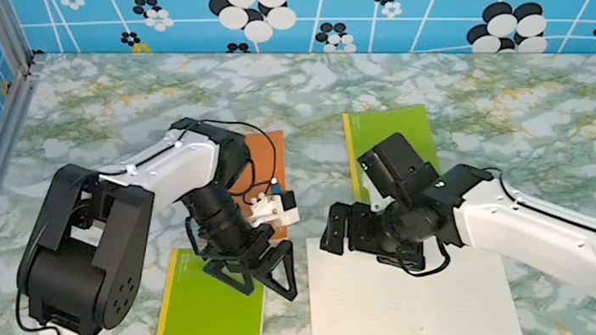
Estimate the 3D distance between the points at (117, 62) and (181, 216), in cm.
38.0
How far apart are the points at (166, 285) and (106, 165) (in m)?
0.253
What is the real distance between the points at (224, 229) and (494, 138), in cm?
54.7
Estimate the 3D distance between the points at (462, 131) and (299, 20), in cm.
36.9
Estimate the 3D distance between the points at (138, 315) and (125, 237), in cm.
42.0
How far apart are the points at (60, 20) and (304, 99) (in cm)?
49.2
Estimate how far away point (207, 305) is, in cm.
90.1
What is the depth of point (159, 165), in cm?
63.8
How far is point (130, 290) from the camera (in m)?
0.572
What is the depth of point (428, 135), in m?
1.096
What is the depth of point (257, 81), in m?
1.198
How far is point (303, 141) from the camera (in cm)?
110.8
